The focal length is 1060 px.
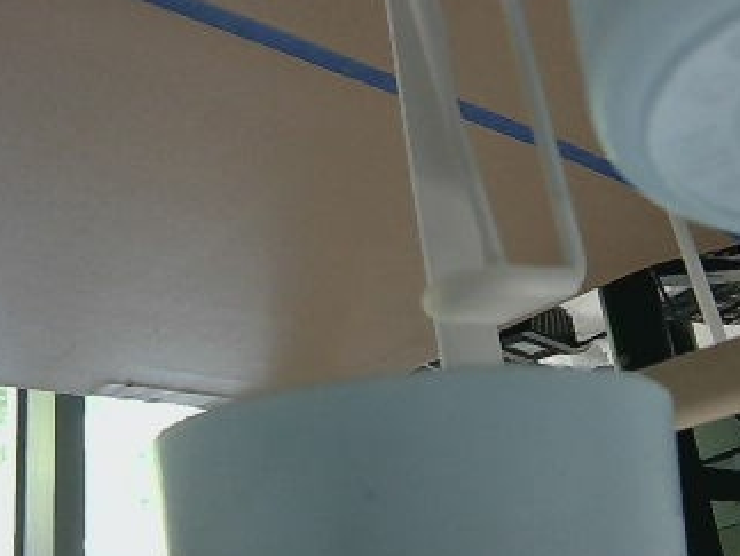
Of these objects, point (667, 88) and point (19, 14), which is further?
point (19, 14)

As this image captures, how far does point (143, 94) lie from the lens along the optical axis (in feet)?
1.28

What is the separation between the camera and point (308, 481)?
0.371 ft

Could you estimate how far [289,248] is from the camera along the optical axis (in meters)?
0.53

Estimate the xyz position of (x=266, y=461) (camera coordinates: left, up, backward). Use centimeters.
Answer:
(1.1, -2.0, -11.5)

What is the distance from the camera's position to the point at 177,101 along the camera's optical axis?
1.307ft

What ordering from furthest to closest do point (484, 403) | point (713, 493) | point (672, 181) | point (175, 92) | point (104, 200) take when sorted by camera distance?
1. point (713, 493)
2. point (104, 200)
3. point (175, 92)
4. point (672, 181)
5. point (484, 403)

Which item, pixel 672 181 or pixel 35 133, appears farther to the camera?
pixel 35 133

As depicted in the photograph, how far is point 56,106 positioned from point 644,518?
322mm

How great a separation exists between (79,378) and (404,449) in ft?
1.98

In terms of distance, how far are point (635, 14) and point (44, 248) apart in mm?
424

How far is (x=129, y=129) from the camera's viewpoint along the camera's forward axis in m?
0.41

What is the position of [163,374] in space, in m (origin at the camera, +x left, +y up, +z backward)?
(0.136, -0.063, -0.695)

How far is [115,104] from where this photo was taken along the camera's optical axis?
15.58 inches

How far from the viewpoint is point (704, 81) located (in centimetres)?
12.5

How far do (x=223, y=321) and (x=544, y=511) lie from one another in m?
0.52

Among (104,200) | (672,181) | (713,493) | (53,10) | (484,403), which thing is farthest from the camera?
(713,493)

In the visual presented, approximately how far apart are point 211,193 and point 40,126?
8.8cm

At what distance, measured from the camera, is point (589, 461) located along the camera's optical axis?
4.63 inches

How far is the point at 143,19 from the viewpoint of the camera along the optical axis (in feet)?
1.15

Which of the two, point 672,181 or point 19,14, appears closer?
point 672,181

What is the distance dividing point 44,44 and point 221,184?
0.392ft

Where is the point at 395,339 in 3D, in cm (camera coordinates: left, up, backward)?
(-1.6, -4.0, -67.9)
